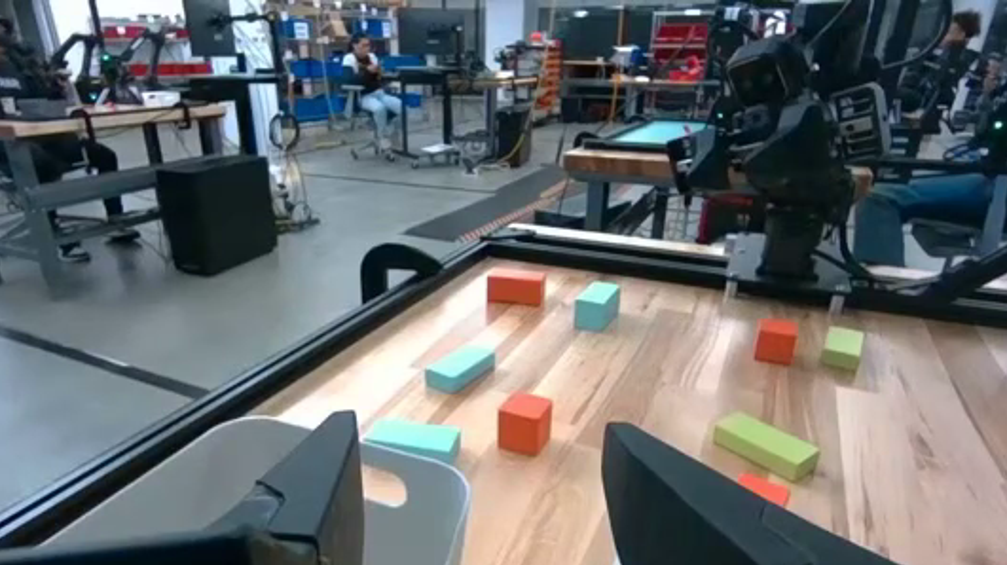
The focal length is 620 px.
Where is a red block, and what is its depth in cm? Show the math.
Pixel: (526, 414)
Edges: (525, 395), (525, 454)
Apparent size = 454 - 395 = 59 px
Actual size ~ 4.0 cm
Depth = focal length * actual size / apparent size = 620 * 4.0 / 59 = 42.0 cm
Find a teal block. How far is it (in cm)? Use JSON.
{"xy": [467, 363], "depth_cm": 51.1}
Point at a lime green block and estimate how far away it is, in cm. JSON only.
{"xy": [774, 448], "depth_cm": 40.1}
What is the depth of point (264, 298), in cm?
295.9
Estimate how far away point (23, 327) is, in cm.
268.8
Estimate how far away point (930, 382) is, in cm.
50.9
